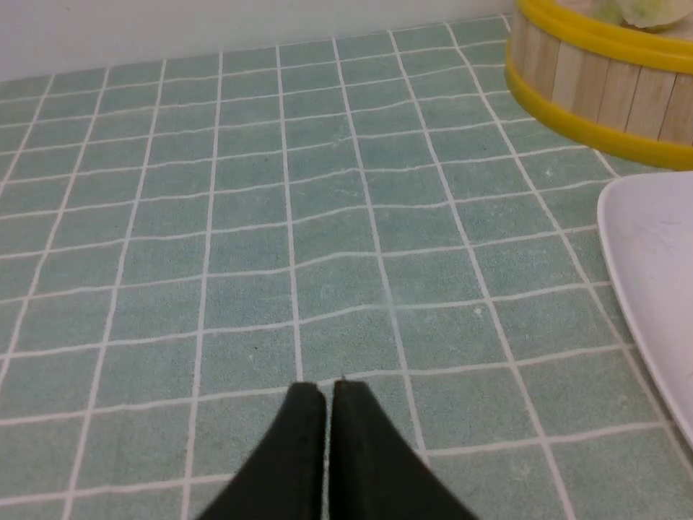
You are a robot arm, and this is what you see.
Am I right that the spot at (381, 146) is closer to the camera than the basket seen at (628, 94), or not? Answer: No.
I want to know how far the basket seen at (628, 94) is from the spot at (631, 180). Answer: 0.061 meters.
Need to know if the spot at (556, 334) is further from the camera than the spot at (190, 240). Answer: No.
